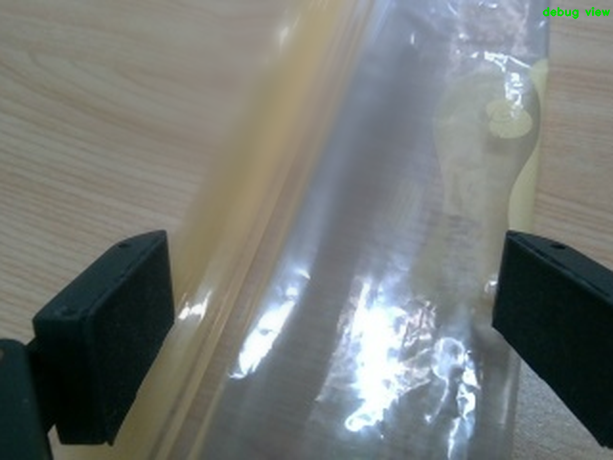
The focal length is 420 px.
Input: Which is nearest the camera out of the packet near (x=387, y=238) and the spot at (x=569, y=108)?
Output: The packet near (x=387, y=238).
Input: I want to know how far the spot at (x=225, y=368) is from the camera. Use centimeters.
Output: About 10.2 cm.
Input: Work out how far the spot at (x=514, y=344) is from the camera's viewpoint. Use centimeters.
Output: About 10.4 cm.
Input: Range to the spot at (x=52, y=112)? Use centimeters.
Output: About 13.6 cm.
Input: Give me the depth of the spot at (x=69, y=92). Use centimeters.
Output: About 14.0 cm.
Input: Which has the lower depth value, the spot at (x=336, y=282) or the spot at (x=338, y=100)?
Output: The spot at (x=336, y=282).
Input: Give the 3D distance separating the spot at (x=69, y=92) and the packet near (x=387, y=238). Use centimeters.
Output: About 11.7 cm.
